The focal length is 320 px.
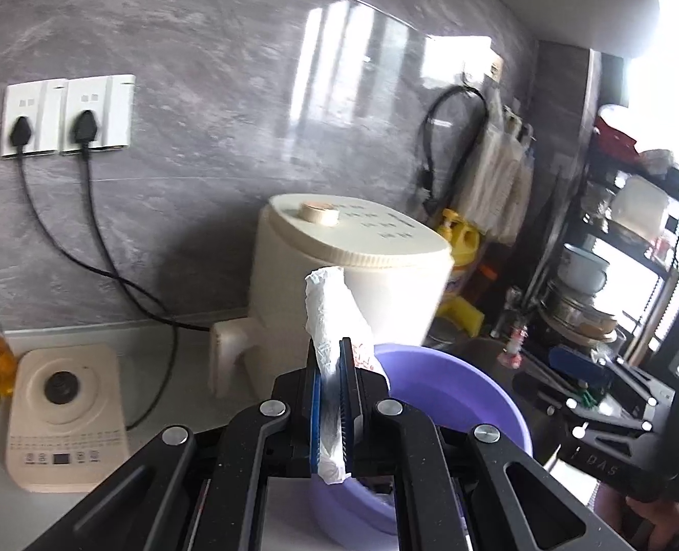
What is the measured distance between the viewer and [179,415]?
1.102ft

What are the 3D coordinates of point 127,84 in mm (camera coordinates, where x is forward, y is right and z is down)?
(242, -233, -213)

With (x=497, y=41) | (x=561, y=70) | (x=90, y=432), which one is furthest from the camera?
(x=561, y=70)

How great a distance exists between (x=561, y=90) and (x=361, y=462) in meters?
0.917

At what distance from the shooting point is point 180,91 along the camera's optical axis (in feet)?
0.942

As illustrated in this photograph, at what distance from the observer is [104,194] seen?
0.960 feet

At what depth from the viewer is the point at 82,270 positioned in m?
0.313

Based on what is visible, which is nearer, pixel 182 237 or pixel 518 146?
pixel 182 237

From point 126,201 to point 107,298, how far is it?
14.2 centimetres

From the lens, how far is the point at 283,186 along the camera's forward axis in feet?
1.409

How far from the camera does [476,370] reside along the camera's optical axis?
289mm

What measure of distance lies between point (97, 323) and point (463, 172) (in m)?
0.717

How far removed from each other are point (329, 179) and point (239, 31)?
10.13 inches

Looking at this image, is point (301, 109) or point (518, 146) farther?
point (518, 146)

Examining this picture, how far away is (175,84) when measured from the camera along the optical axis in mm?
279

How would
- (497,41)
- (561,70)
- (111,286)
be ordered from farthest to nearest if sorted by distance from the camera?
(561,70) → (497,41) → (111,286)

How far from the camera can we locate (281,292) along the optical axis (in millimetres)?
302

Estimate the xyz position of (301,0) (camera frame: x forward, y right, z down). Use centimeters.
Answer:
(29.4, -4.5, -36.2)

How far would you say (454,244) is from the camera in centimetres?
60.6

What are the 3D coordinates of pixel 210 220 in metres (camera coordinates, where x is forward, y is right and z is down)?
(0.394, -0.173, -0.074)

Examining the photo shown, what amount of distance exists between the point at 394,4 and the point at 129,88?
407 mm

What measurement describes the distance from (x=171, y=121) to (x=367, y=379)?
0.363m

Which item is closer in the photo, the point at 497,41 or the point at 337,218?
the point at 337,218
